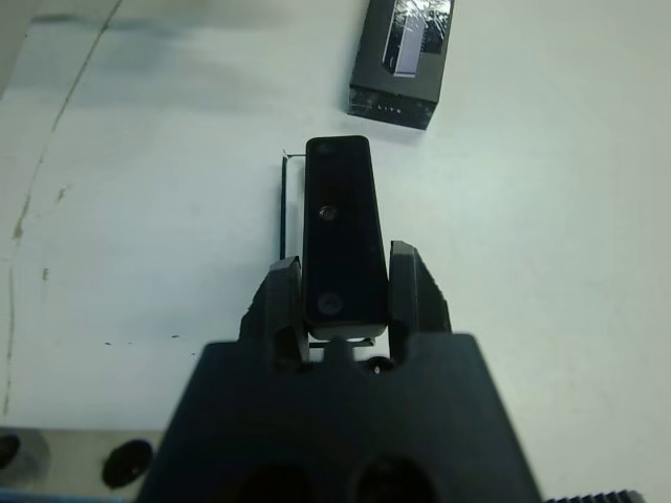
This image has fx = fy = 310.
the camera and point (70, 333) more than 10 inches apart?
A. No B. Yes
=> A. No
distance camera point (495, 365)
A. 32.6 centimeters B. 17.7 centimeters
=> B. 17.7 centimeters
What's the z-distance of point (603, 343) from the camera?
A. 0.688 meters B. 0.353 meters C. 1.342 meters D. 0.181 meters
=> D. 0.181 meters
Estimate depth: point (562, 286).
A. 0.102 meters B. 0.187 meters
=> B. 0.187 meters
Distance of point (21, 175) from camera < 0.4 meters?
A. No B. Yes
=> B. Yes
